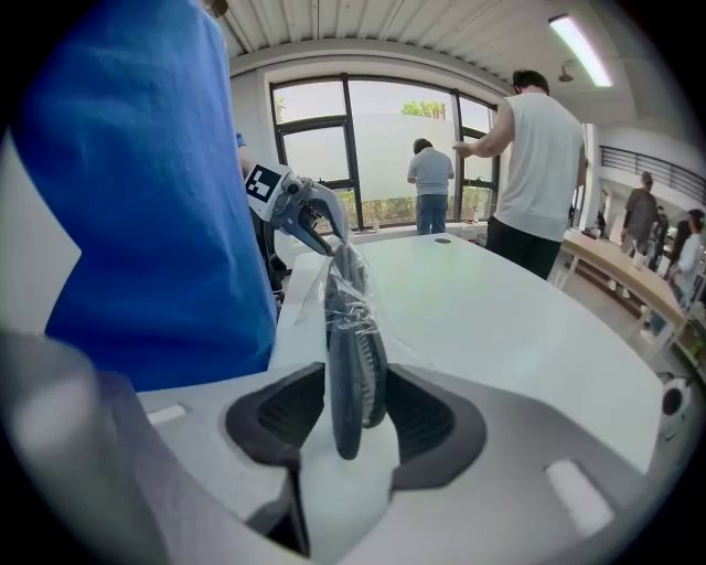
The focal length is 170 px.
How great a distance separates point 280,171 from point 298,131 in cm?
232.0

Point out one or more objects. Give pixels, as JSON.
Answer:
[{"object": "bagged footwear", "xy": [351, 363]}]

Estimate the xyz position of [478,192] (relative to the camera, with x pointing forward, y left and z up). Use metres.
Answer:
(2.333, -2.212, 1.597)

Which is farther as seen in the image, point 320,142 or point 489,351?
point 320,142

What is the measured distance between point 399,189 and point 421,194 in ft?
2.029

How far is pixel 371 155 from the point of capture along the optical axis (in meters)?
1.897

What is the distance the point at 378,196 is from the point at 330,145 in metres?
0.963

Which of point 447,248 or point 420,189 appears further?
point 420,189

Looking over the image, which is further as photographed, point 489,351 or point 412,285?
point 412,285

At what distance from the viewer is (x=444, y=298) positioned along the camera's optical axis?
0.291 metres

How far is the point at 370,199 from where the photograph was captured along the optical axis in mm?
2187

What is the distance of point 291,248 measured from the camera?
2.138 meters

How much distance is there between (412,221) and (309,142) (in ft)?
6.028

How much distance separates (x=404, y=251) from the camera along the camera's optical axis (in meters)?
0.498

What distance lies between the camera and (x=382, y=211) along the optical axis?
229.6 cm

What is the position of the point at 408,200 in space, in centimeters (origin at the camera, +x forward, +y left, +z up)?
(226.3, -81.7, 122.2)

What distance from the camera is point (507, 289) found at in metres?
0.282

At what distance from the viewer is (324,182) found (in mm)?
1996
